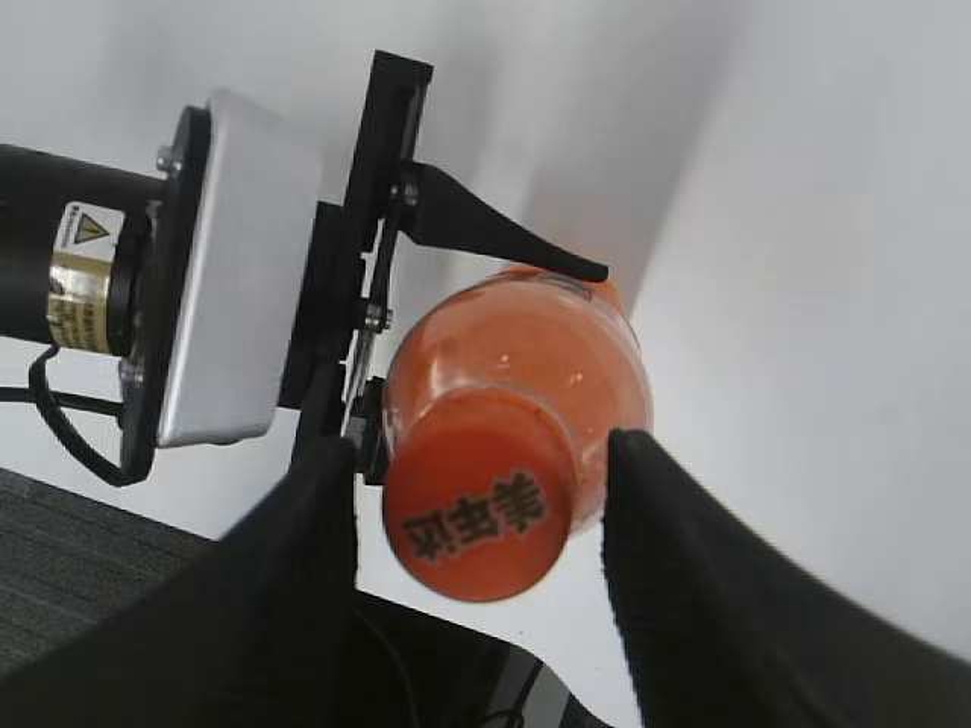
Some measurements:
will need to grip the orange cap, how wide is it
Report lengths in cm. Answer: 2.8 cm
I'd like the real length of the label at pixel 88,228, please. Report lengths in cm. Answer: 4.3 cm
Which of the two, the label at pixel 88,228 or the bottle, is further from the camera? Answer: The label
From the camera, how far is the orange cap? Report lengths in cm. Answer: 11.1 cm
